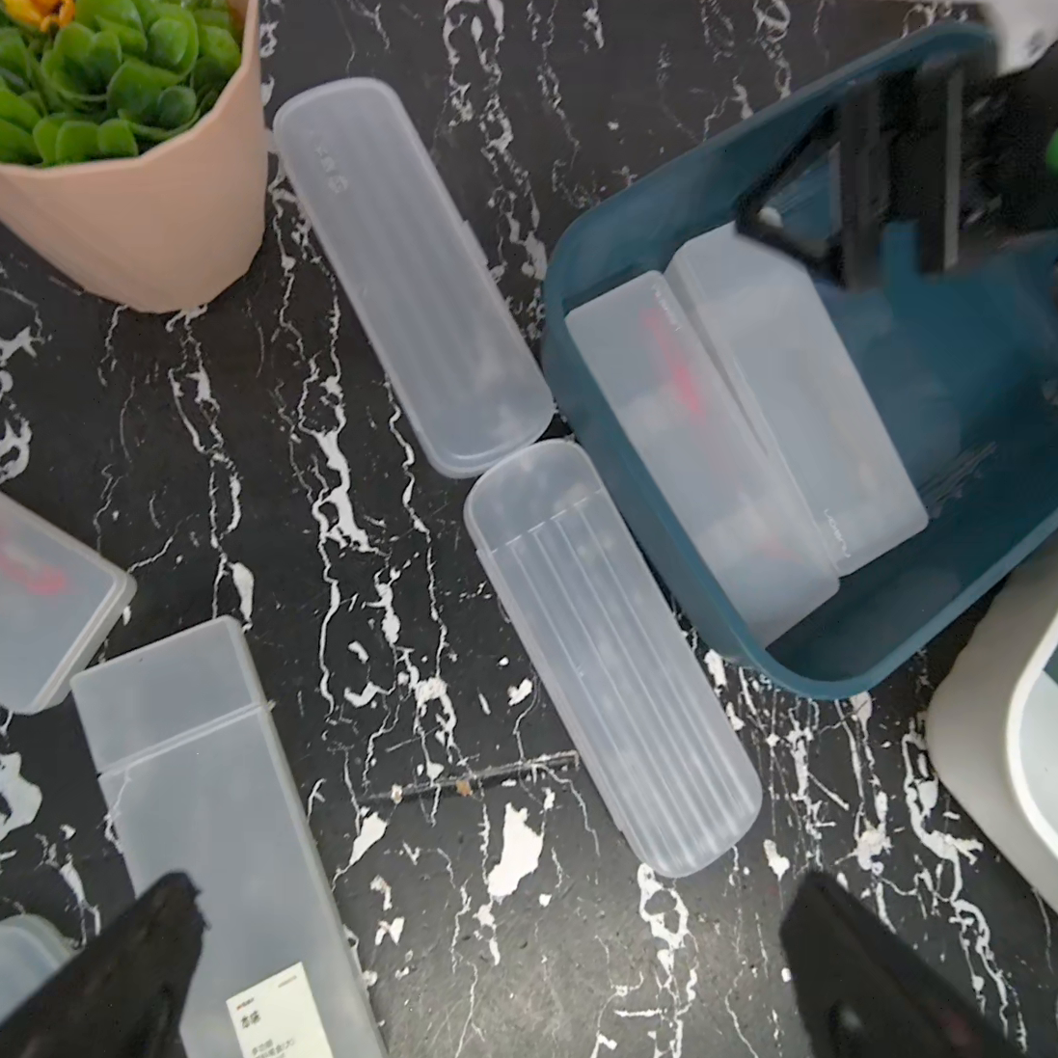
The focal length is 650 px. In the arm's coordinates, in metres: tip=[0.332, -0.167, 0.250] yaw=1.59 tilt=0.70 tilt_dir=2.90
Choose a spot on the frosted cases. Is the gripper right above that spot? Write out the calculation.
Frosted cases: at (696, 450)
Where the gripper would land: (400, 750)
Gap right in the picture ~ 0.150 m
Gap up in the picture ~ 0.144 m
Picture right, in the arm's axes = (cos(yaw), sin(yaw)) = (cos(1.59), sin(1.59)) = (-0.019, 1.000)
Picture up, in the arm's axes = (-sin(yaw), cos(yaw)) = (-1.000, -0.019)
Move = gap right * picture right + gap up * picture up = 0.150 * (-0.019, 1.000) + 0.144 * (-1.000, -0.019) = (-0.147, 0.147) m
Goal = tip + move = (0.332, -0.167) + (-0.147, 0.147) = (0.185, -0.020) m
Distance to move = sqrt((-0.147)**2 + 0.147**2) = 0.208 m
Lined up (within 0.02 m)? 0.208 >= 0.02, so no
